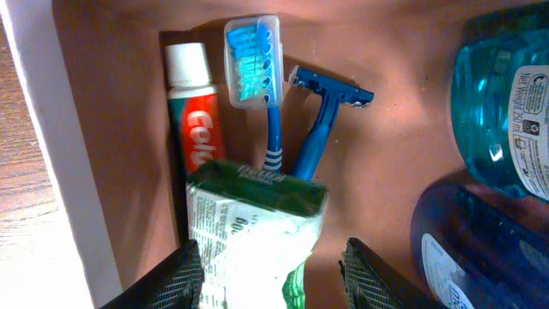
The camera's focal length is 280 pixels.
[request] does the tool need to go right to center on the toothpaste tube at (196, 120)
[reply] Nope
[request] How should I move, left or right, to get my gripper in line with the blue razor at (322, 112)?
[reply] right
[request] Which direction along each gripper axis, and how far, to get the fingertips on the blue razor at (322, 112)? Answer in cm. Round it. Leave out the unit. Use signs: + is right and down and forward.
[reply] (3, -3, 7)
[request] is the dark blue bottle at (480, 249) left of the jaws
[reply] Nope
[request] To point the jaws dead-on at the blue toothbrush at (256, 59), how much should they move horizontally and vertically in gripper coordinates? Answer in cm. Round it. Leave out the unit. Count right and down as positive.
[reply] (-1, -6)
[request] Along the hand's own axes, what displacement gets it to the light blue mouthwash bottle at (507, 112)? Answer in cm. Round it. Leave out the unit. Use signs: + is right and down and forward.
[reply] (10, -4, 4)
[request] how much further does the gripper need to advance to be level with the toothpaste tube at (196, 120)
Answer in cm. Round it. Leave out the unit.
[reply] 6
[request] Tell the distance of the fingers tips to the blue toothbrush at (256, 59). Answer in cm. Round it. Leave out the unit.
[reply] 8
